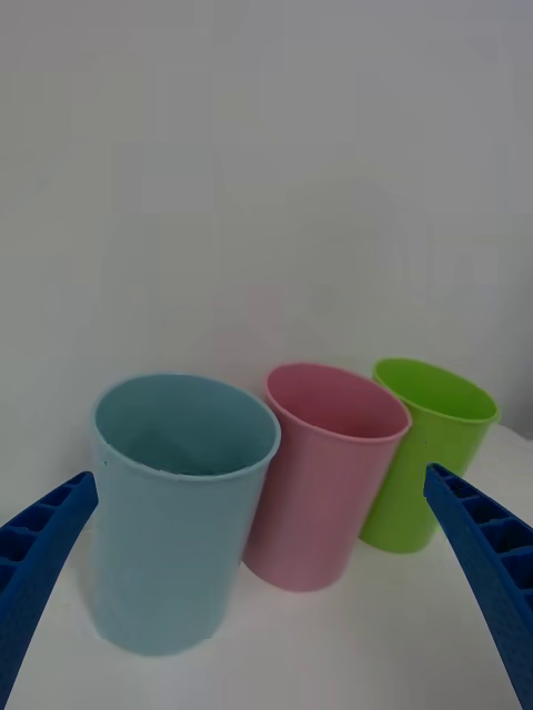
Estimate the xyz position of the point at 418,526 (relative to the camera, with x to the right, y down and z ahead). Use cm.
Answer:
(20.3, 22.5, 57.6)

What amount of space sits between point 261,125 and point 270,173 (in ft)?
0.16

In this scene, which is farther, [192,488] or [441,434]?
[441,434]

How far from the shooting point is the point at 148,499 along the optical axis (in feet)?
1.08

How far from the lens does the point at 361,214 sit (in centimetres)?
56.9

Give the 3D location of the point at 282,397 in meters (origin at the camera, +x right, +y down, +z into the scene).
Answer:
(0.021, 0.049, 0.524)

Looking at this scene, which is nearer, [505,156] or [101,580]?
[101,580]

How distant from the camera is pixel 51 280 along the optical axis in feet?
1.44

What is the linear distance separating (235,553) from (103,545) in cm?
11.6

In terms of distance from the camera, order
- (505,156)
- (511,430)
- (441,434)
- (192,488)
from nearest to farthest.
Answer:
(192,488) < (441,434) < (505,156) < (511,430)

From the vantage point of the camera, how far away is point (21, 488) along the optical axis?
0.50 meters

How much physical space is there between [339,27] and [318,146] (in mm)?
121

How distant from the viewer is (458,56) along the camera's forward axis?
1.789 ft

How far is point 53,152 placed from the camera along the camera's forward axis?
1.291 feet

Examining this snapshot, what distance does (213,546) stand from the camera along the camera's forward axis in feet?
1.20

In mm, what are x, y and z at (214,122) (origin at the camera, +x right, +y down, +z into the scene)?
(-52, -245, 452)

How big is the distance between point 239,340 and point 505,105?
0.51 metres

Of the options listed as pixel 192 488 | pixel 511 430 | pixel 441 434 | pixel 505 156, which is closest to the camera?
pixel 192 488

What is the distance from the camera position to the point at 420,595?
0.55m

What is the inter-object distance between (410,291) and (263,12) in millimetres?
413

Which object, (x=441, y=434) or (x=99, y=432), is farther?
(x=441, y=434)

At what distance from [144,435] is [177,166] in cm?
27.9

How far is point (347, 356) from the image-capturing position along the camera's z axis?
66.1 centimetres
